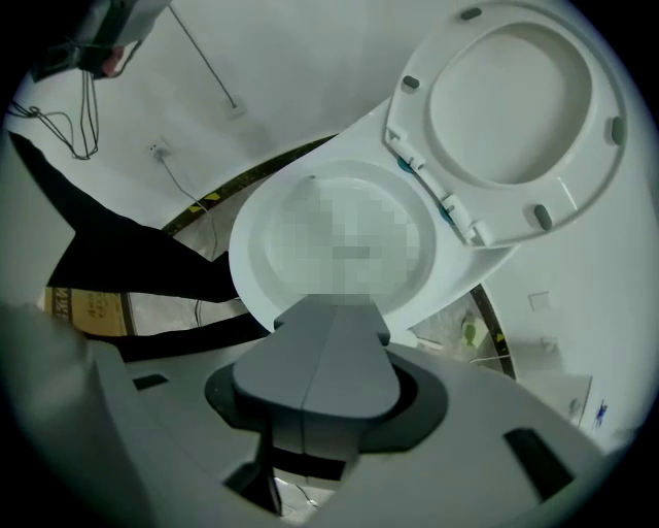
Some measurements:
Depth of the surface at <237, 185> from the viewer?
About 0.683 m.
Depth of the surface at <337, 165> from the viewer?
About 0.315 m.
Depth of the surface at <441, 145> from the viewer?
About 0.201 m.
Depth of the surface at <385, 266> from the viewer?
About 0.372 m.
Depth of the surface at <419, 315> from the viewer?
About 0.222 m.
Depth of the surface at <422, 248> from the viewer?
About 0.302 m.
The surface at <237, 185> is how far from the surface at <336, 142>?
About 0.634 m.
